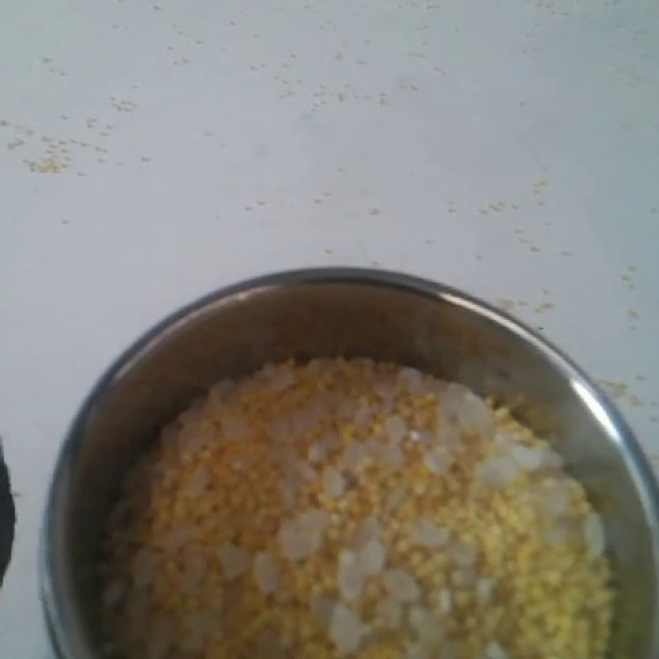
How far sideways must you move the gripper to be aligned with the grains at (371, 522)?
For the grains at (371, 522): 12 mm right.
Exercise: find the lateral displacement from the fingertips to the cup at (235, 309).
For the cup at (235, 309): 5 mm left.
Estimate how far from the lens the grains at (371, 522) is.
Maybe 82 mm.
